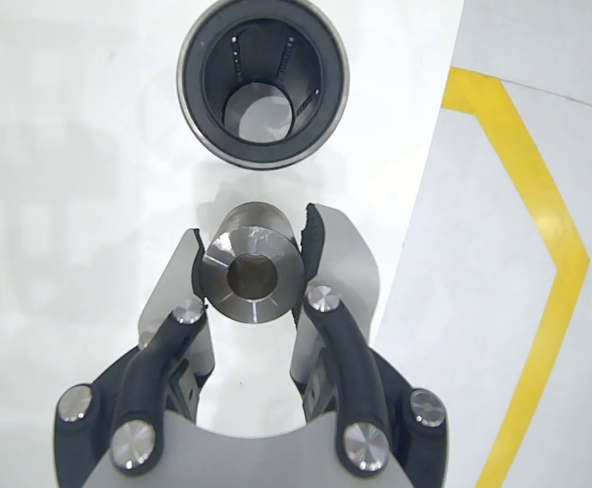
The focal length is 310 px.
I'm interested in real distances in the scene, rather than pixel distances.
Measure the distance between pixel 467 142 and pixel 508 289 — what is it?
0.431m

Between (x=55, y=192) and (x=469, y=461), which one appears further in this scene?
(x=469, y=461)

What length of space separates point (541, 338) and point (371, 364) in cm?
116.1

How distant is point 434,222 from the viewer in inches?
33.13

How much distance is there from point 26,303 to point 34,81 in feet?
0.407

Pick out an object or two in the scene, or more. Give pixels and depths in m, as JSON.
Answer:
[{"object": "small hollow metal cylinder", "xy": [250, 282], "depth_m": 0.104}, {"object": "larger metal sleeve", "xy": [261, 94], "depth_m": 0.150}]

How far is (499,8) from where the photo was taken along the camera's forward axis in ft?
2.427

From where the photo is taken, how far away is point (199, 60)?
0.083 metres

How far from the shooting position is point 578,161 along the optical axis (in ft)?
2.800

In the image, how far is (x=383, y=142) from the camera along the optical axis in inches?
6.43

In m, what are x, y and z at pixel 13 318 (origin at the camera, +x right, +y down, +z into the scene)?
(-0.169, 0.045, 0.163)

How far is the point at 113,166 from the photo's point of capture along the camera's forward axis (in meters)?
0.150

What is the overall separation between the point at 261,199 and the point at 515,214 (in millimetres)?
928

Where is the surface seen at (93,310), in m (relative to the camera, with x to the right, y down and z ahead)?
(-0.119, 0.039, 0.168)

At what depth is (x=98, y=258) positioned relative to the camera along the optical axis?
161 mm

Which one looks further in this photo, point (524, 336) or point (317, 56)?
point (524, 336)

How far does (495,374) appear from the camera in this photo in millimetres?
967

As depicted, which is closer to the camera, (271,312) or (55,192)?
(271,312)
